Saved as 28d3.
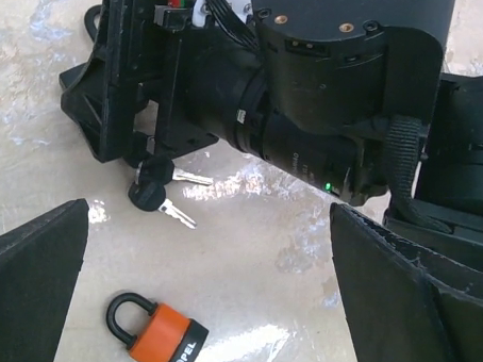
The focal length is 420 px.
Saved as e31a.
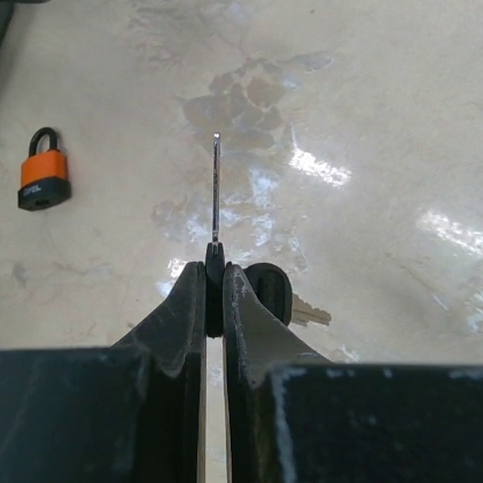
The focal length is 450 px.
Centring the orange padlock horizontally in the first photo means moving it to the right.
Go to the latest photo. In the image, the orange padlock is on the left.
